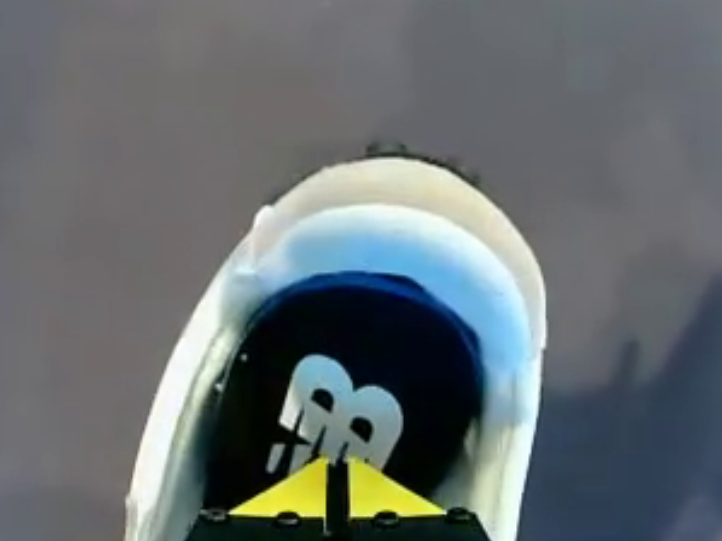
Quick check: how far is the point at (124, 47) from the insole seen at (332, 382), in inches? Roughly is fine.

7

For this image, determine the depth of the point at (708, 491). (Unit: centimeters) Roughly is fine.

19

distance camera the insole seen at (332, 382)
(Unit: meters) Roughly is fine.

0.11

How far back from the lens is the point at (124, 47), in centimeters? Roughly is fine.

19

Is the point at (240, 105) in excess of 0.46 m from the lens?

no

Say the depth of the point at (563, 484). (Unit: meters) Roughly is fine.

0.19

